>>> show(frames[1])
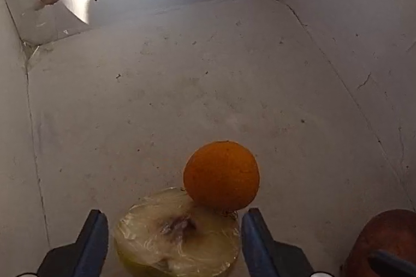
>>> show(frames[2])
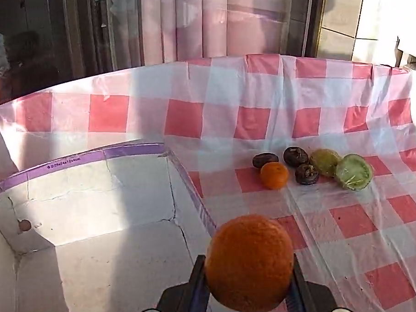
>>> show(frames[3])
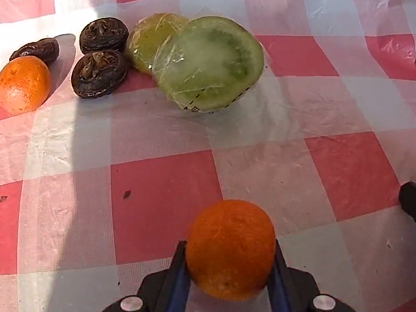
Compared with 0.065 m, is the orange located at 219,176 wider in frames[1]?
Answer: No.
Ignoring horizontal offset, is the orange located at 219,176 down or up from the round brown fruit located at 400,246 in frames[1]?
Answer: Up.
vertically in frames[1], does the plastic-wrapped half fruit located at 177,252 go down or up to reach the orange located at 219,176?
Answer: Up.
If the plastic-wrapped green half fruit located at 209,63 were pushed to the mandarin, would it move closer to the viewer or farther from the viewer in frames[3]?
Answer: Closer.
